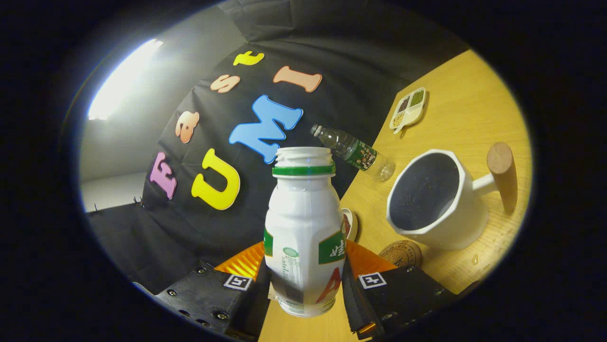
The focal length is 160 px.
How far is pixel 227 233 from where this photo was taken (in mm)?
690

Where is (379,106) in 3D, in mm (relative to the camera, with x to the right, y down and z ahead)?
(378, -432, 693)

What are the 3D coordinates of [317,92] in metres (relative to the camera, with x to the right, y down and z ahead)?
(0.045, -0.514, 0.712)

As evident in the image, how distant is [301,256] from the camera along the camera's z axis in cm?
7.8

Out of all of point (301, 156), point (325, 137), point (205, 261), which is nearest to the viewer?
point (301, 156)

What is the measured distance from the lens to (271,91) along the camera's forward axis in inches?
28.33

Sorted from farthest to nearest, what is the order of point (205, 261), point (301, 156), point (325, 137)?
1. point (205, 261)
2. point (325, 137)
3. point (301, 156)

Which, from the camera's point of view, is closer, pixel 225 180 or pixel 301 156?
pixel 301 156

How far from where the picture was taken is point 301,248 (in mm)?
79

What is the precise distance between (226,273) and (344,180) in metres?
0.702

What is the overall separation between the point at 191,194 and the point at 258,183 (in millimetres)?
448

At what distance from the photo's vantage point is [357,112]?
0.710 m

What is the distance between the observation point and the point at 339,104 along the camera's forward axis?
2.337 feet

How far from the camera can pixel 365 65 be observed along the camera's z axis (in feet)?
2.019

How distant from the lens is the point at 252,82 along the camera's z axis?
720 mm

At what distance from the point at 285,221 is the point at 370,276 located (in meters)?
0.060

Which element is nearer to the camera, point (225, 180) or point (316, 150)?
point (316, 150)

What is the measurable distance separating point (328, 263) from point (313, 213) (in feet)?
0.132

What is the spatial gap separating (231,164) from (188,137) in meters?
0.415

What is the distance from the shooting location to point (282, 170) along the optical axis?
0.086 m

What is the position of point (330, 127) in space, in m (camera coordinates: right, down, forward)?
(0.108, -0.276, 0.720)

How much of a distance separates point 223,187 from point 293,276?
30.52 inches

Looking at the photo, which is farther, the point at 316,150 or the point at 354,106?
the point at 354,106
